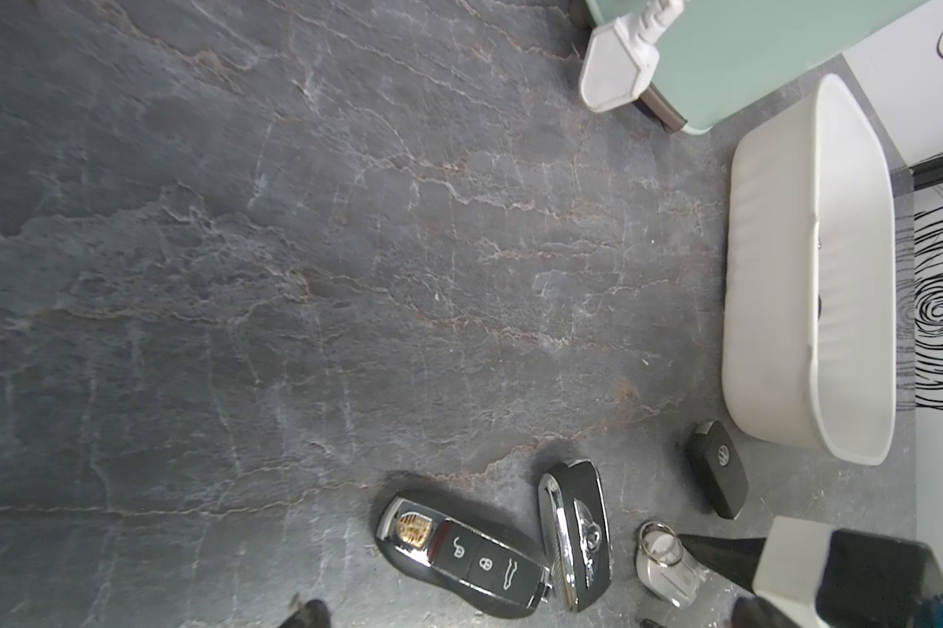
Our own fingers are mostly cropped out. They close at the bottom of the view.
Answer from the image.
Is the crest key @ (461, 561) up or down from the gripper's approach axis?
Move the gripper down.

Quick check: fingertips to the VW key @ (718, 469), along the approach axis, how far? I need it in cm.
I'd say 15.5 centimeters.

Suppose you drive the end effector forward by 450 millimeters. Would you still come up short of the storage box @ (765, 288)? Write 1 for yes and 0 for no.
0

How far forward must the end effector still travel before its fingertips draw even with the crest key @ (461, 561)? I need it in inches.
The crest key @ (461, 561): 2.0 inches.

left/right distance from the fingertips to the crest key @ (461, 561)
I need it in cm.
It comes to 2.6 centimeters to the left.

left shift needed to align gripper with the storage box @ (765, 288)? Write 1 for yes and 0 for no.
0

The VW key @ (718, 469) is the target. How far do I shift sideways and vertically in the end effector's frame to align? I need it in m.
Move 0.119 meters to the right and 0.084 meters down.

